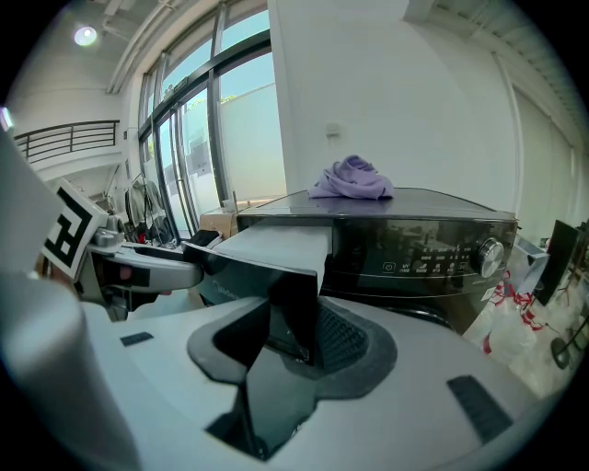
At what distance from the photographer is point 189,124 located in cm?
139.1

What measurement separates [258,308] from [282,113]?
115.8 centimetres

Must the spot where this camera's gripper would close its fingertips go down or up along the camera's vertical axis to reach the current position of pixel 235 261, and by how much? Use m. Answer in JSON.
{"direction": "up", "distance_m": 0.027}

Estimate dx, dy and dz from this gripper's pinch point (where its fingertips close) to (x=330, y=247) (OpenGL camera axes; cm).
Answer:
(6.3, 2.7, -10.4)

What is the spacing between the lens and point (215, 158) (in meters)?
1.410

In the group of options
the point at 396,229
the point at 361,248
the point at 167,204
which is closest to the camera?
the point at 396,229

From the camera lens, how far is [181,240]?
222.4cm

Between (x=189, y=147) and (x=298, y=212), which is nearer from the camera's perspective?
(x=298, y=212)

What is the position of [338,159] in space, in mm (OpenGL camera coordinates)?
(296, 486, -864)

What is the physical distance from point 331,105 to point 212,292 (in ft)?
3.787

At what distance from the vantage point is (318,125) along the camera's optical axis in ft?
2.675

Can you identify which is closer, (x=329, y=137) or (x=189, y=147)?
(x=329, y=137)

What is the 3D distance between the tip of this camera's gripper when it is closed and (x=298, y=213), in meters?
0.141

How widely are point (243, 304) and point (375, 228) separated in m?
0.180

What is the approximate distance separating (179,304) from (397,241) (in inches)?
62.89

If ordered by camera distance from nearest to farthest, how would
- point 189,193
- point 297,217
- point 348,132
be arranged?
1. point 297,217
2. point 348,132
3. point 189,193

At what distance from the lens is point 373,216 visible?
175 mm

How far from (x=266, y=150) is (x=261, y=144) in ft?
0.268

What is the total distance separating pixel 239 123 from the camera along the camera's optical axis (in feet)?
3.991

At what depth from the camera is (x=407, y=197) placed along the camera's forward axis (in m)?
0.284

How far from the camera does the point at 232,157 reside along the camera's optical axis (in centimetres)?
138.5

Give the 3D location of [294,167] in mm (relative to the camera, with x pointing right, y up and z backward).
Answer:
(-5, 455, -952)

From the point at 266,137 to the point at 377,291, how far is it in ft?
4.803

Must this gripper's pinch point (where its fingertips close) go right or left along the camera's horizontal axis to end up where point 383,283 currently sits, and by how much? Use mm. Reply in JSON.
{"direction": "right", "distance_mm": 147}

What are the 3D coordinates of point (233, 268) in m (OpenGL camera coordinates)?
(-0.053, -0.032, -0.113)

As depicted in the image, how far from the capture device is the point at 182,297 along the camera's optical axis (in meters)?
1.051

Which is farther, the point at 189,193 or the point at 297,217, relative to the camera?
the point at 189,193
